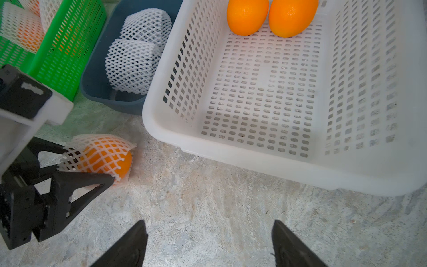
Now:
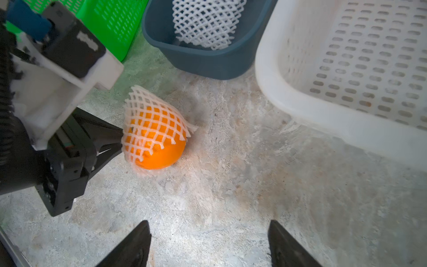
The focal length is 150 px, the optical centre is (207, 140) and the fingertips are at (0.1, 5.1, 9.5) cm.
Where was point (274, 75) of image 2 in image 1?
[150, 119]
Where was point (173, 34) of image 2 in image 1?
[110, 86]
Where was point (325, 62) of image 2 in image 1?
[212, 99]
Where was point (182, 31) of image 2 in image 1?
[115, 84]
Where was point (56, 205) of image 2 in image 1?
[12, 237]
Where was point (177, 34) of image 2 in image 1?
[113, 85]
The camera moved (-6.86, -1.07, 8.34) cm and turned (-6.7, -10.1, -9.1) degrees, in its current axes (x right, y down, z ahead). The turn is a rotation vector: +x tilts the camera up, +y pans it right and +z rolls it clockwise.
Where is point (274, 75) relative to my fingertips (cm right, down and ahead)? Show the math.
Same point in image 1: (150, 119)
Lens distortion: small
Without the rotation = (150, 119) rotated by (6.7, 10.1, 9.1) degrees = (183, 96)
Parallax in x = 183 - 274 = -91 px
Pixels from centre = 183 - 207 = -24 px
Depth = (focal length * move right - pixels from centre * move ahead) / parallax = (150 * (-6.86) - (-24) * 8.34) / (-91) = (-1029 - (-200.16)) / (-91) = -828.84 / (-91) = 9.1 cm
Right of the camera: about 4.1 cm
Down from the camera: about -3.7 cm
Offset = (right, down, depth) - fingertips = (4.1, -3.7, 9.1) - (0.1, 5.1, 9.5) = (4.0, -8.8, -0.4) cm
Between the fingers? no
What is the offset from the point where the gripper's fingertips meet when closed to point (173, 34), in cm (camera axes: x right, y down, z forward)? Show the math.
Same point in image 1: (110, 86)
Lens distortion: small, but non-square pixels can throw off triangulation
Estimated depth: about 24.8 cm
Right of the camera: about -5.5 cm
Down from the camera: about -16.3 cm
Offset = (right, down, depth) - fingertips = (-5.5, -16.3, 24.8) - (0.1, 5.1, 9.5) = (-5.6, -21.4, 15.3) cm
Between the fingers? no
